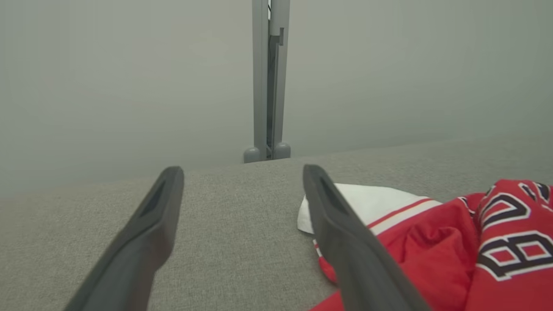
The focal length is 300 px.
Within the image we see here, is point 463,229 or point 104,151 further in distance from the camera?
point 104,151

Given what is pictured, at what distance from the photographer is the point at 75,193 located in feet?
1.17

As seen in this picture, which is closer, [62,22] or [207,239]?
[207,239]

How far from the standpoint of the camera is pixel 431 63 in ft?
2.36

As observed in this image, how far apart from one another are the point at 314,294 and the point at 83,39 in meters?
0.57

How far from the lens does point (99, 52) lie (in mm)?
534

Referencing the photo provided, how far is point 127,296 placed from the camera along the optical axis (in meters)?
0.06

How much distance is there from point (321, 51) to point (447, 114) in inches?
15.54

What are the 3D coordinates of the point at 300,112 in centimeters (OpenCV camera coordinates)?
(5.6, -10.1, 71.4)

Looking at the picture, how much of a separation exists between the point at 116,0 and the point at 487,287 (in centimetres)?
62.3

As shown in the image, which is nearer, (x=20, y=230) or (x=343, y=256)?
(x=343, y=256)

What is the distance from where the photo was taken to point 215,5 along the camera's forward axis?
0.55 meters

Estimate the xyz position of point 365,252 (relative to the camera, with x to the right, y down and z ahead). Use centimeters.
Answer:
(2.1, 2.3, 7.3)

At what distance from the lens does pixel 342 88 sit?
27.73 inches

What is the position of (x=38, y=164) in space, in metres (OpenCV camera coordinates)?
(-0.521, 0.020, 0.607)

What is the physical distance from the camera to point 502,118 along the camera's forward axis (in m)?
0.85

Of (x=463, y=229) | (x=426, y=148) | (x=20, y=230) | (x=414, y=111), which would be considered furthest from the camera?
(x=414, y=111)

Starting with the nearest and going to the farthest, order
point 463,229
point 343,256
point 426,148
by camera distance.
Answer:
point 343,256 < point 463,229 < point 426,148

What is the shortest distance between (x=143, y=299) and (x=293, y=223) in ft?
0.80

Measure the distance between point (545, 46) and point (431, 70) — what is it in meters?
0.31

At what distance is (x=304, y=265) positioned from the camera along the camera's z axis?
0.842ft

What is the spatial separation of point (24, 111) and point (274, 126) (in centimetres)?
52.7

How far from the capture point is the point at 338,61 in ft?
2.19
